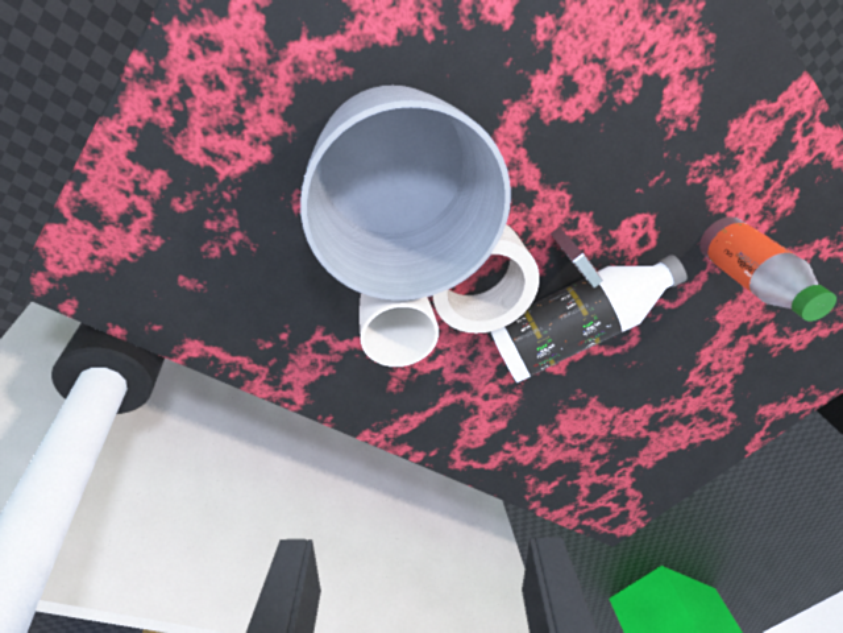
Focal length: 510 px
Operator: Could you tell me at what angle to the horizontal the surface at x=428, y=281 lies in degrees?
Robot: 87
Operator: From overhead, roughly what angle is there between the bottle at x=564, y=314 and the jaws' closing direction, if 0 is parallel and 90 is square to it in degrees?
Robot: 27
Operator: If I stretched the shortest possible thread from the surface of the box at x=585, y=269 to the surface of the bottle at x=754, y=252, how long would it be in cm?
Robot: 13.8
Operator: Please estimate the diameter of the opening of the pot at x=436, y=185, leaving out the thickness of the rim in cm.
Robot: 14.3
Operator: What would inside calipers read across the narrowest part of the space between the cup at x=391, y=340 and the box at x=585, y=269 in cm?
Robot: 13.7
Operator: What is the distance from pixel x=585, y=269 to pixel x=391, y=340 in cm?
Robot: 19.2
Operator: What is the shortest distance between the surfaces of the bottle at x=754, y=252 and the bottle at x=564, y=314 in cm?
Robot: 4.2
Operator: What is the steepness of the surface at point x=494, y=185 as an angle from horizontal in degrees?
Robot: 86
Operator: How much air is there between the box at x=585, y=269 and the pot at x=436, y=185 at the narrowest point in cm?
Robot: 10.2
